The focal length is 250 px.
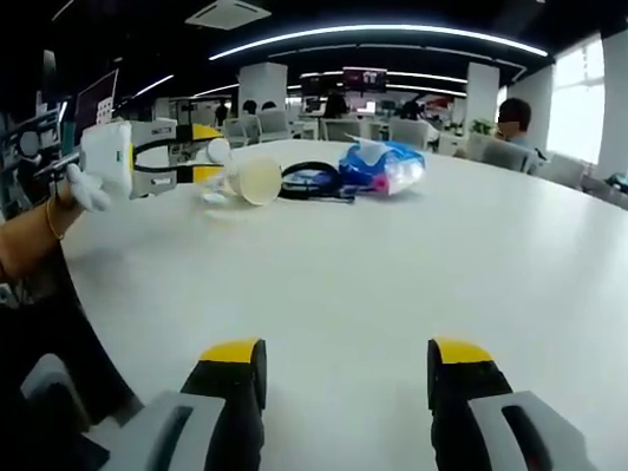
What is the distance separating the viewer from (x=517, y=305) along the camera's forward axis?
16.6cm

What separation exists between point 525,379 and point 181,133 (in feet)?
1.35

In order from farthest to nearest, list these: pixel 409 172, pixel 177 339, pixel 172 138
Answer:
1. pixel 409 172
2. pixel 172 138
3. pixel 177 339

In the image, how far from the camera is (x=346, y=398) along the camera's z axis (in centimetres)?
11.8

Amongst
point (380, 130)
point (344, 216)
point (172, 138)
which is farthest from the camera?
point (380, 130)

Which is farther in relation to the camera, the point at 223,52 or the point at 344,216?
the point at 223,52

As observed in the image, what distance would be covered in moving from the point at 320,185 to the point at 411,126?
9.645 feet

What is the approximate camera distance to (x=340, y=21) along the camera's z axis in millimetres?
3153

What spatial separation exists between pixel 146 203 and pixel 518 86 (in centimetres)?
656.4

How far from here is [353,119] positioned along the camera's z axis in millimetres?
2776

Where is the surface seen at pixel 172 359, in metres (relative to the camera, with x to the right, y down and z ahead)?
(-0.098, 0.083, 0.135)

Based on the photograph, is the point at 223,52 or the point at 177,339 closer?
the point at 177,339

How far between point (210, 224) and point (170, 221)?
7.9 centimetres

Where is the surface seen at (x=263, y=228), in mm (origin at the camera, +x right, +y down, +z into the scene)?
(-64, -9, 313)

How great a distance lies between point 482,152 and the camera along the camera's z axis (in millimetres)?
1323

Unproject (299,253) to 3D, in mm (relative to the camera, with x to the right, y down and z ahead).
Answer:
(-15, 18, 259)

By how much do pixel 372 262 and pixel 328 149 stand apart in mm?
812

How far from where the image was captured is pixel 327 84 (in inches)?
164.05

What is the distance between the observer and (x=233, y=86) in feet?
15.45

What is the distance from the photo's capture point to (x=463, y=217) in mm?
343

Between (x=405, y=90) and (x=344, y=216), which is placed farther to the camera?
(x=405, y=90)

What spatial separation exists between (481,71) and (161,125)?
618.5cm

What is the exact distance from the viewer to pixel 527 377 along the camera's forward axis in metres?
0.10
